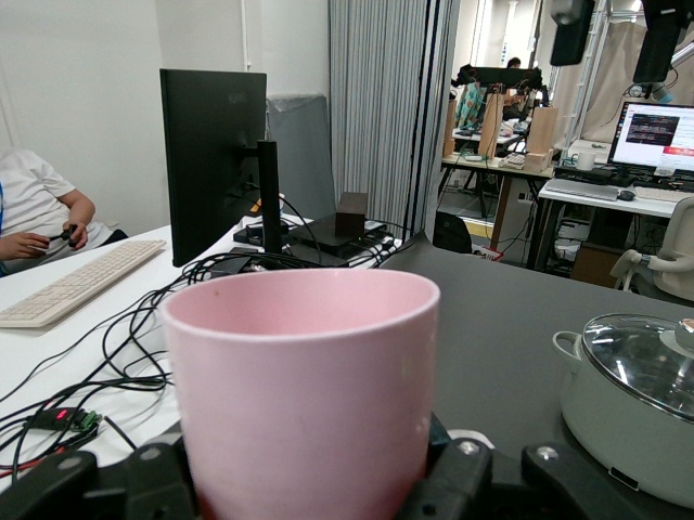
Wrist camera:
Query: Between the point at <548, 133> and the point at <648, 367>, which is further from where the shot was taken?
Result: the point at <548, 133>
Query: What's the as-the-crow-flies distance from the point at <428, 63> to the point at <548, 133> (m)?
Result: 1.619m
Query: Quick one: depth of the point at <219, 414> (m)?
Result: 0.092m
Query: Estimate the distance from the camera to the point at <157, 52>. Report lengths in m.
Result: 2.299m
